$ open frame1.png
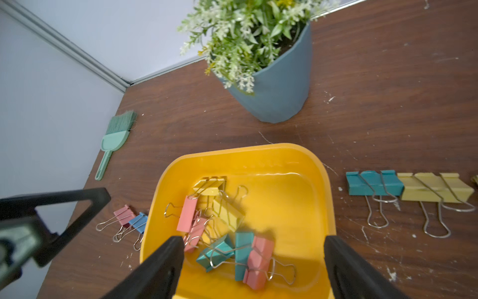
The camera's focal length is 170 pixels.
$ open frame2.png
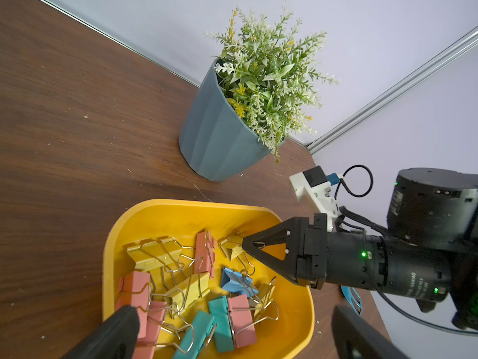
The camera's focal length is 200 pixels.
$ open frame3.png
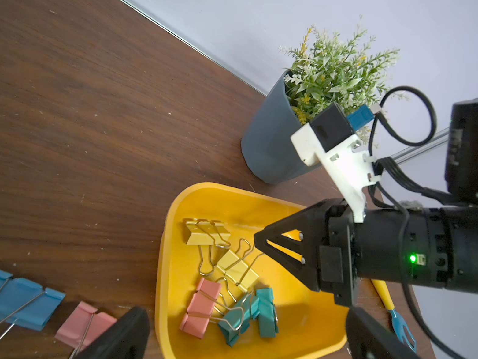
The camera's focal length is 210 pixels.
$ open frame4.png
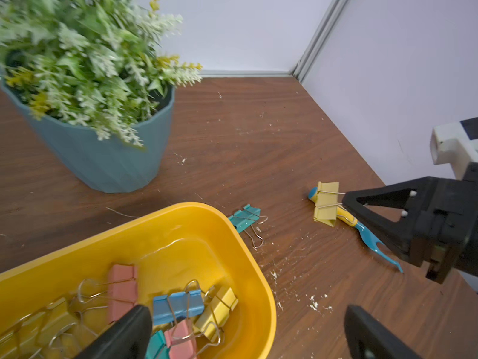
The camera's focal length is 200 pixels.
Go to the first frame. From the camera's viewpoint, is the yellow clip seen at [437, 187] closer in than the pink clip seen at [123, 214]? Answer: Yep.
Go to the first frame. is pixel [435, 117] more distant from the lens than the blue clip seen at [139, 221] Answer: Nope.
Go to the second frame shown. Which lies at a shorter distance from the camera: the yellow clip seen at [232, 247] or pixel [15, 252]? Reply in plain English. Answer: In the comparison between the yellow clip seen at [232, 247] and pixel [15, 252], the closer to the camera is pixel [15, 252].
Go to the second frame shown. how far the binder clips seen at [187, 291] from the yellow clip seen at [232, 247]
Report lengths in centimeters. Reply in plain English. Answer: As the crow flies, the binder clips seen at [187, 291] to the yellow clip seen at [232, 247] is 9.4 centimetres.
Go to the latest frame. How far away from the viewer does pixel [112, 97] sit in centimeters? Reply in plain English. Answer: The distance between the camera and pixel [112, 97] comes out to 16.0 centimetres.
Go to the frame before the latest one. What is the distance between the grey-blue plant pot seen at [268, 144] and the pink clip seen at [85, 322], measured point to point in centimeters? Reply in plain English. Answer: In the real scene, the grey-blue plant pot seen at [268, 144] and the pink clip seen at [85, 322] are separated by 26.1 centimetres, point to point.
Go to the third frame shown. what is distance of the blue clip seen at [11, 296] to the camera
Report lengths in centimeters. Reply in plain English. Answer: The camera is separated from the blue clip seen at [11, 296] by 14.6 centimetres.
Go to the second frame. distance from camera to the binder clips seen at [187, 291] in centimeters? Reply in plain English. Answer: From where the picture was taken, the binder clips seen at [187, 291] are about 20.3 centimetres away.
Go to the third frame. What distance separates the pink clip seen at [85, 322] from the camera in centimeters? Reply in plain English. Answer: The camera is separated from the pink clip seen at [85, 322] by 15.9 centimetres.
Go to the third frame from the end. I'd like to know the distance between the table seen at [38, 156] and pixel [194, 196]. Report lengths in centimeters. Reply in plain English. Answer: The direct distance between the table seen at [38, 156] and pixel [194, 196] works out to 17.4 centimetres.
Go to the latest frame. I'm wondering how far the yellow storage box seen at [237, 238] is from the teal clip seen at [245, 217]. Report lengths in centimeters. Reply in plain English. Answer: The distance of the teal clip seen at [245, 217] from the yellow storage box seen at [237, 238] is about 7.5 centimetres.
